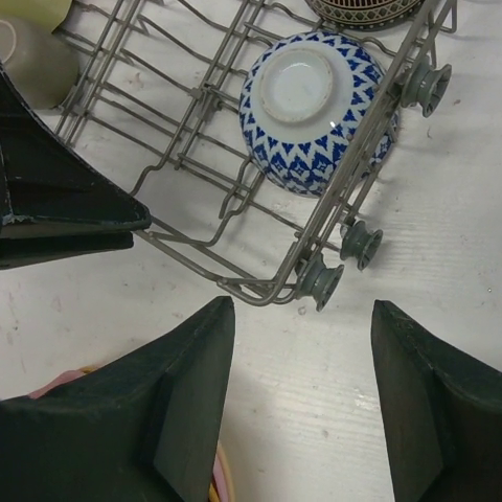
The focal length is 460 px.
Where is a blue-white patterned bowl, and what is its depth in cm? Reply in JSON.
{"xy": [315, 75], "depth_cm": 28.5}
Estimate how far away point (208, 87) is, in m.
0.373
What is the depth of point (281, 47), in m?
0.299
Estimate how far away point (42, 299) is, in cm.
40.0
